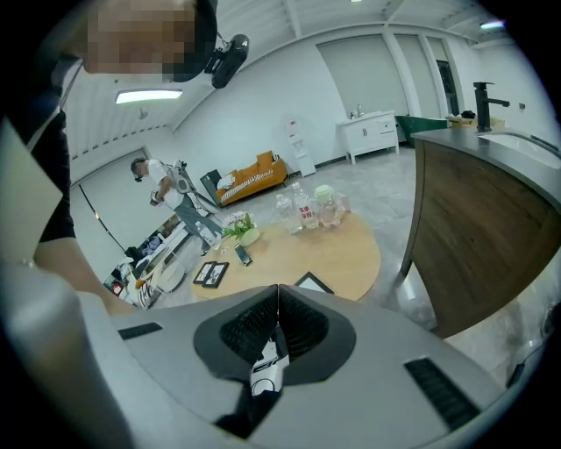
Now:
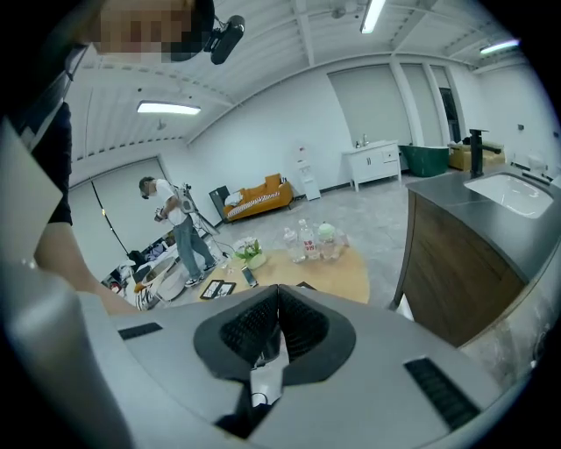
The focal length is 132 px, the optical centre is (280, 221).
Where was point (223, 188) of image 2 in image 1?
[214, 172]
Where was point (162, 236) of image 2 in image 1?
[157, 228]
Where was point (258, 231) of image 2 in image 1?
[252, 210]
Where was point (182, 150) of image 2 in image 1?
[168, 138]
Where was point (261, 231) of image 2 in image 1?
[256, 211]
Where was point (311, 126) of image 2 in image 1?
[301, 99]
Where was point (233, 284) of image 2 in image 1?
[226, 264]
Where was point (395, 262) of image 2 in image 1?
[399, 232]
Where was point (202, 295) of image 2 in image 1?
[195, 280]
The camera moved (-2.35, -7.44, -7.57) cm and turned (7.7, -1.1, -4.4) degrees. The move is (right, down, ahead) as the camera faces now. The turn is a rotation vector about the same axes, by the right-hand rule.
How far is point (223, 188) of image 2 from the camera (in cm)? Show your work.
Match in image 1: (214, 172)
Lens distortion: too large to triangulate
Estimated depth ≈ 355.4 cm
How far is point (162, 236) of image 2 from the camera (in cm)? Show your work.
Match in image 1: (157, 228)
Lens distortion: too large to triangulate
Estimated depth ≈ 249.2 cm
